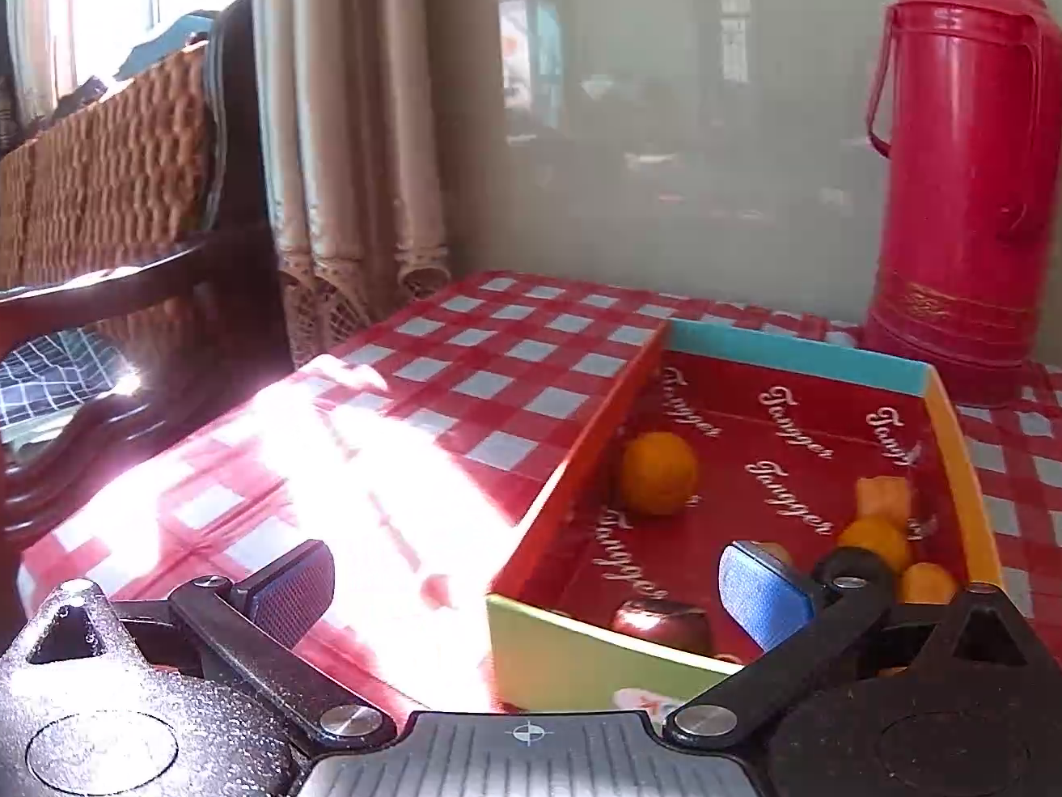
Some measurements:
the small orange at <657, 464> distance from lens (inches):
10
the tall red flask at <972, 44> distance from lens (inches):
10
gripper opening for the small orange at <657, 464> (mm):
35
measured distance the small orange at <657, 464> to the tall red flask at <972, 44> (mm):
340
